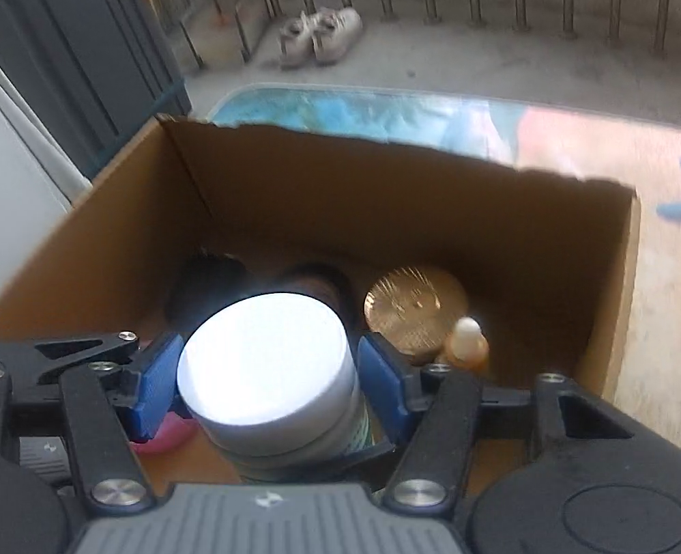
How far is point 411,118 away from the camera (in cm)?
47.7

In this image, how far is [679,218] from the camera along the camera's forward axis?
13.77 inches

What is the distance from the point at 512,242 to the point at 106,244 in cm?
28.2

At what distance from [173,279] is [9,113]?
2.675 ft

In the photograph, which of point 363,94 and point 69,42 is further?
point 69,42

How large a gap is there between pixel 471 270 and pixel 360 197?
3.47 inches

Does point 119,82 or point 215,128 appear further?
point 119,82

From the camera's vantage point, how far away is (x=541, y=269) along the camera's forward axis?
29.8cm

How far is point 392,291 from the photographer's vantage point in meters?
0.317

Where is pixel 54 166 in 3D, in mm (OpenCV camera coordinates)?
(-671, -254, 1046)

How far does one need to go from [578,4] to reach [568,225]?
1.553m

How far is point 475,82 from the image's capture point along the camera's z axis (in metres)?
1.371

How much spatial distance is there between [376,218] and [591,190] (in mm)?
145

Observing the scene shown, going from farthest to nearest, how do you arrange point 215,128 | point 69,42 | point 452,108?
point 69,42 → point 452,108 → point 215,128

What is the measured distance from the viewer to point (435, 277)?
318 millimetres

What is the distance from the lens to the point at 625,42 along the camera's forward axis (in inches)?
53.70

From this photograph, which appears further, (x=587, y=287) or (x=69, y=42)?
(x=69, y=42)

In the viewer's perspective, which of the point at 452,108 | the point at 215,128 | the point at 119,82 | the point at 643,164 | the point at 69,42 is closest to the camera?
the point at 215,128

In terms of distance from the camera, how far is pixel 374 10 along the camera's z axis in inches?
67.57

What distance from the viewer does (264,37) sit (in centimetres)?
176.4

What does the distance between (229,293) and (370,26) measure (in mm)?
1602

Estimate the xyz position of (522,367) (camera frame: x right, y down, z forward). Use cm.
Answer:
(11.8, 6.0, 31.3)

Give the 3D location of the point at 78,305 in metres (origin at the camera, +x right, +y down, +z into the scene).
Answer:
(-0.191, 0.024, 0.340)
